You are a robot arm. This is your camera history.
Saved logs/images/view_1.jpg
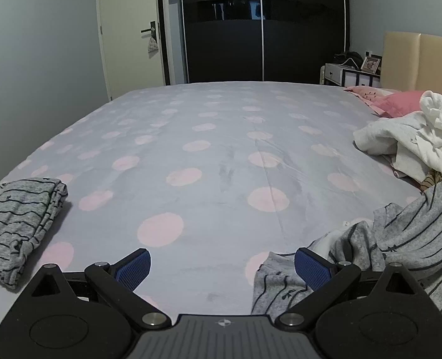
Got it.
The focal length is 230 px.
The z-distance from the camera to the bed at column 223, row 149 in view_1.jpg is 0.57 m.
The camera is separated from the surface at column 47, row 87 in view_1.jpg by 1.46 m.
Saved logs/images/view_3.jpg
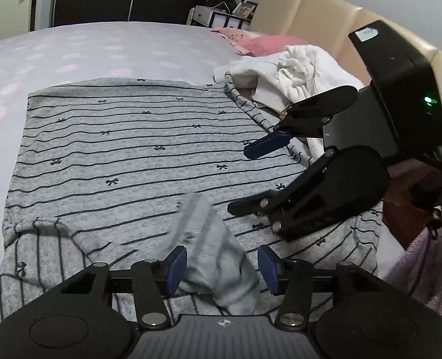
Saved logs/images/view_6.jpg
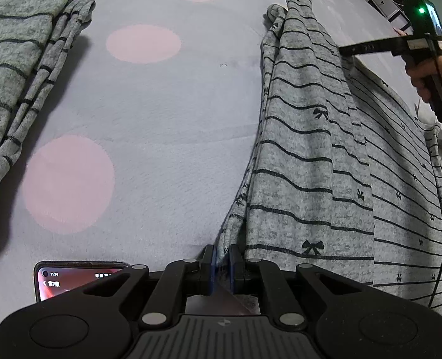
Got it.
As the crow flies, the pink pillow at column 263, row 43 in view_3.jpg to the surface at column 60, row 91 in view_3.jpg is 0.89 m.
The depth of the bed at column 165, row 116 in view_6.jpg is 0.18 m.
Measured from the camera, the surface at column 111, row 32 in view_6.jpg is 0.18 m away.
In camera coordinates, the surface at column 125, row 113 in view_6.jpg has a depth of 0.16 m.
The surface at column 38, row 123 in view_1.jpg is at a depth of 1.43 m.
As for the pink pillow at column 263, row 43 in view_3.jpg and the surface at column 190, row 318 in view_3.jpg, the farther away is the pink pillow at column 263, row 43 in view_3.jpg.
